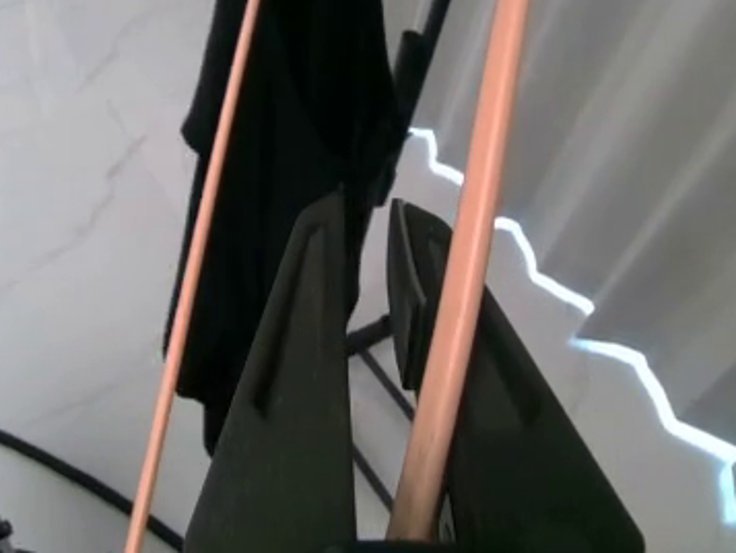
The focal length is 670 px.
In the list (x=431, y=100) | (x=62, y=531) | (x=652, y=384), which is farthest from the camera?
(x=431, y=100)

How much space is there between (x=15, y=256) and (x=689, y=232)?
1.33 m

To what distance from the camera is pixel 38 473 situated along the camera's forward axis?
1103mm

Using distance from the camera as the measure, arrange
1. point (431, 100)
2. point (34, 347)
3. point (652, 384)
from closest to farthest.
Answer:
point (34, 347)
point (652, 384)
point (431, 100)

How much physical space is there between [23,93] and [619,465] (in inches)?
64.58

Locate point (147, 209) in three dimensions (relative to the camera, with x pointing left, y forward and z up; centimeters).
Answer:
(51.0, 150.4, 15.6)

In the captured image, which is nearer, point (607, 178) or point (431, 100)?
point (607, 178)

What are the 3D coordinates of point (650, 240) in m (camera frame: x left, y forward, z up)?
(-0.539, 1.317, 0.072)

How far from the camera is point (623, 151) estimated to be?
1.31 metres

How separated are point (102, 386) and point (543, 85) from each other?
42.35 inches

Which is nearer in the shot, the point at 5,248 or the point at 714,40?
the point at 714,40

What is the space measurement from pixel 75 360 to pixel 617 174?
111.4 cm

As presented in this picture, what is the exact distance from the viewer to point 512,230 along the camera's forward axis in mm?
1645

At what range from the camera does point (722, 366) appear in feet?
4.23

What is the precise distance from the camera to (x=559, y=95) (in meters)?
1.40

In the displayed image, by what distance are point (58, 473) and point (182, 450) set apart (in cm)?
20.9

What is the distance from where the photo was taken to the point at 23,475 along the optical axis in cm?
109.5

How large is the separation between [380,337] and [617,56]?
27.83 inches

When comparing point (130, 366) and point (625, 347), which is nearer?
point (130, 366)

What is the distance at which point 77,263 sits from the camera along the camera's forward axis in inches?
54.01

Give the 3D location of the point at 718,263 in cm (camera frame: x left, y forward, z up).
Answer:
(-63.3, 125.4, 2.7)

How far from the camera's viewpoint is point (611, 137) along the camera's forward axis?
4.351ft

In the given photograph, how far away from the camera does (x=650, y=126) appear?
1249mm
